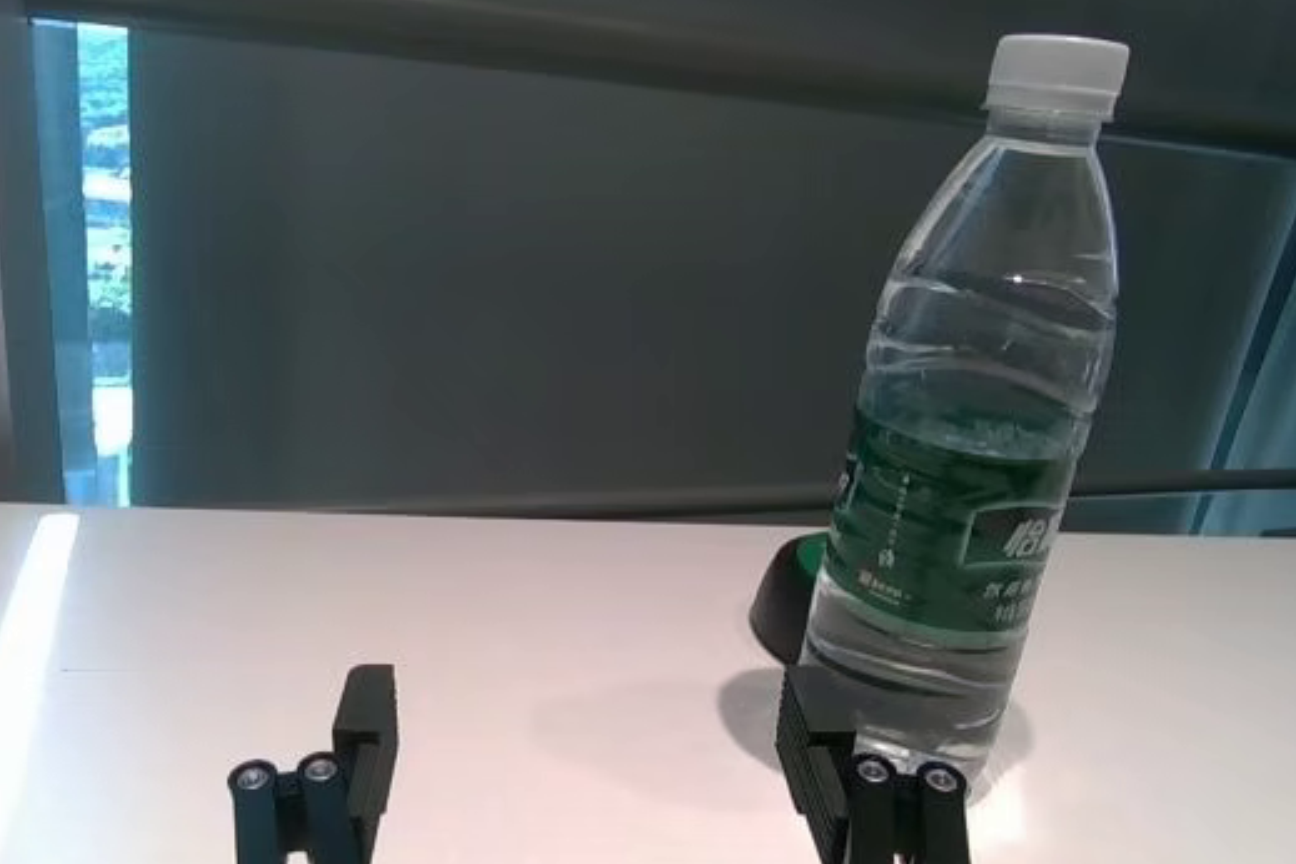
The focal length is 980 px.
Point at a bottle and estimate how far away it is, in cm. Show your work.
Position in the image: (992, 318)
Edge pixels: (867, 367), (1089, 426)
Apparent span = sqrt((1089 - 867)^2 + (426 - 367)^2) = 230 px
Physical span ≈ 6.0 cm
Distance = focal length * physical span / apparent span = 980 * 6.0 / 230 = 25.6 cm
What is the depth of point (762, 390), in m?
1.04
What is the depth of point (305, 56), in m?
0.81
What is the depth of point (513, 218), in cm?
90.3
